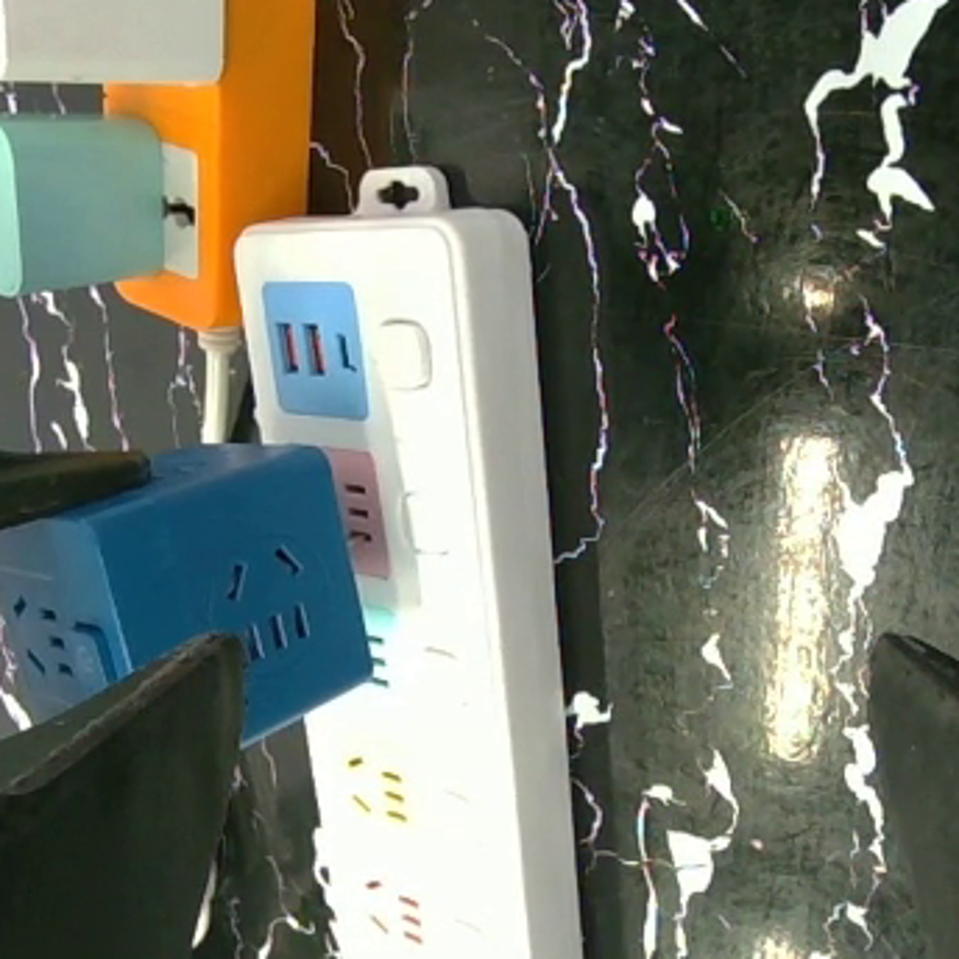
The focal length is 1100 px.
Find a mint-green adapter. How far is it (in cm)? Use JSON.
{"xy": [54, 199], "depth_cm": 26.6}
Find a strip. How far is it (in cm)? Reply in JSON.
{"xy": [500, 673], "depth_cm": 26.8}
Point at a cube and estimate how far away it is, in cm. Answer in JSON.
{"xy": [179, 575], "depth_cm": 22.3}
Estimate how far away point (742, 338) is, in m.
0.237
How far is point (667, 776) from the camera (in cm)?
28.5
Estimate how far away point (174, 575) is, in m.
0.221
